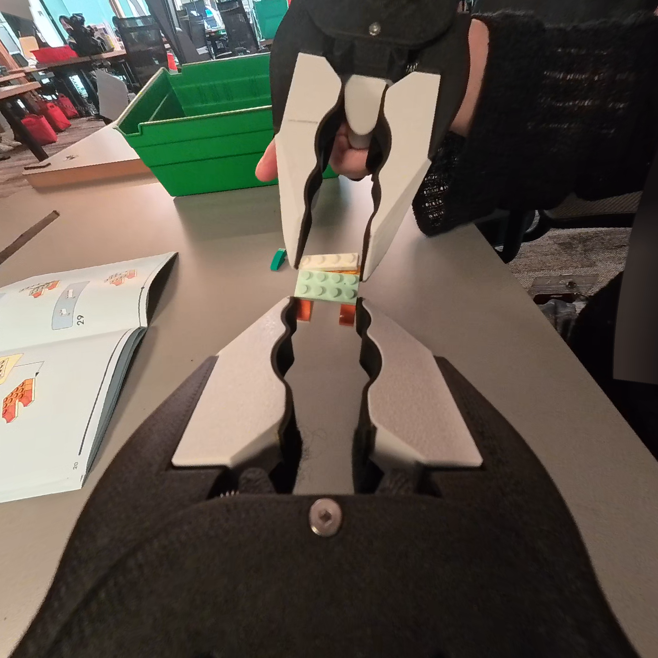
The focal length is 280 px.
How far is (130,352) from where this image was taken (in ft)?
0.729

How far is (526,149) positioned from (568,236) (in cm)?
151.4

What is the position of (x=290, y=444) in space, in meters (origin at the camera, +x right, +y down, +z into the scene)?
(-0.023, 0.069, 0.166)

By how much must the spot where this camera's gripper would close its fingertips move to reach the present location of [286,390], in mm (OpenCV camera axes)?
(-13, 33, -71)

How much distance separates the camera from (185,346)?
228 millimetres

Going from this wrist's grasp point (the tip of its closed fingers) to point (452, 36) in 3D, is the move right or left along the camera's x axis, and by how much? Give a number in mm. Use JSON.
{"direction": "right", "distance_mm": 58}

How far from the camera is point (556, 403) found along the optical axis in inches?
6.52

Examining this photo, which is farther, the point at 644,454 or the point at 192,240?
the point at 192,240

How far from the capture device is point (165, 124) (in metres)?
0.336

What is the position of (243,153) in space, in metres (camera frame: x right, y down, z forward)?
(-0.115, -0.237, 0.371)

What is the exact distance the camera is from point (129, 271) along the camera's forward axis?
287 millimetres

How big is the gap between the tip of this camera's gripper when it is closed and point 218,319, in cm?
13.4

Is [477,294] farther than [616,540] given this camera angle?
Yes

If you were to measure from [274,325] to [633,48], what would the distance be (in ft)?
0.991

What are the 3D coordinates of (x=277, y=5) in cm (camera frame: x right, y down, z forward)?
(-51.1, -318.6, 271.8)

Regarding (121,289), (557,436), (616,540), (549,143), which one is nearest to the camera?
(616,540)

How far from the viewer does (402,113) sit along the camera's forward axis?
0.132 m

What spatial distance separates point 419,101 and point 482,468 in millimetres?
157

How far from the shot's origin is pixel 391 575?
0.142 feet

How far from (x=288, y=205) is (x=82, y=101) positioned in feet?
22.290

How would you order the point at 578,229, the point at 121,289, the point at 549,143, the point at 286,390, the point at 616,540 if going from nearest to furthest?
the point at 286,390
the point at 616,540
the point at 549,143
the point at 121,289
the point at 578,229

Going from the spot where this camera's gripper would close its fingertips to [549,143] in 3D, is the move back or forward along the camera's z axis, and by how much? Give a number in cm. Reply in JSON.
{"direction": "forward", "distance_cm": 6.1}

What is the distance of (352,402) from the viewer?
18.0 centimetres

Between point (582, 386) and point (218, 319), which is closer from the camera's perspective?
point (582, 386)

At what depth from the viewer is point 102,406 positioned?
188 mm

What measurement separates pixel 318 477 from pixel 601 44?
33.4cm

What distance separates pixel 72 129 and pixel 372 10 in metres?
6.564
